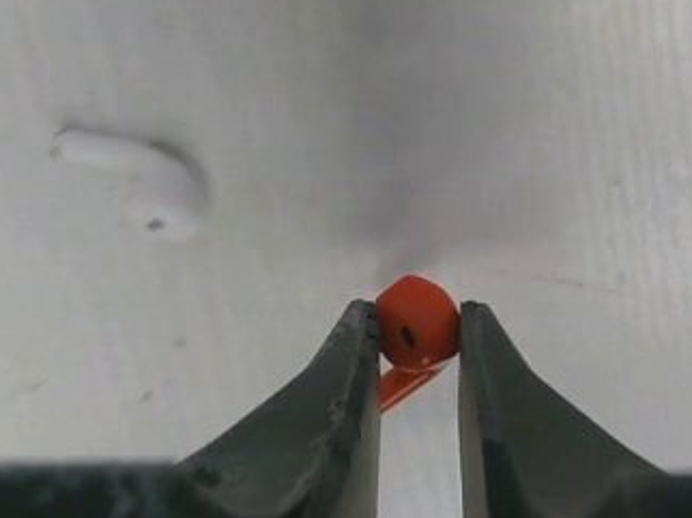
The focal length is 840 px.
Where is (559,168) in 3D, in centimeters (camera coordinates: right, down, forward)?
(4.3, -1.8, 16.4)

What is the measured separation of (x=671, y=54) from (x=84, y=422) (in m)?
0.153

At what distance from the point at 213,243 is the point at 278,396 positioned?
8.3 cm

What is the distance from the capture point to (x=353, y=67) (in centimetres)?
16.1

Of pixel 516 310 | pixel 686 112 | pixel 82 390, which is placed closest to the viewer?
pixel 686 112

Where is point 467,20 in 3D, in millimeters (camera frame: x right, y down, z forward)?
(23, -45, 155)

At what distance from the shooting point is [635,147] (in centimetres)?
16.0

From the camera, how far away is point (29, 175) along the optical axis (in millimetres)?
179

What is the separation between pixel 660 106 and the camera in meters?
0.156

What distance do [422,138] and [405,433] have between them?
2.75 inches

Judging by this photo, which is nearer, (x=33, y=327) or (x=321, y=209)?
(x=321, y=209)

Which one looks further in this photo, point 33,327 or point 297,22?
point 33,327

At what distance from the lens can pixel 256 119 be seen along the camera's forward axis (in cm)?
16.8

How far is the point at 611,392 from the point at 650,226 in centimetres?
4.0

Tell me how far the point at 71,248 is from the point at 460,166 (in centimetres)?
8.5

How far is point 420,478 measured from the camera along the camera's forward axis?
0.198 meters

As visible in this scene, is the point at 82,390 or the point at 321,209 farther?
the point at 82,390

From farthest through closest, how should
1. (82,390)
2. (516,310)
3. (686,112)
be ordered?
(82,390), (516,310), (686,112)

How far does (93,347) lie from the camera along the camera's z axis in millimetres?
194

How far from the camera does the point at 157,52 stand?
165 millimetres

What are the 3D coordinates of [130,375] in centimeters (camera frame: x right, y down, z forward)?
(-4.8, 2.6, 19.6)

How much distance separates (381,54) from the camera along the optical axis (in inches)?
6.28
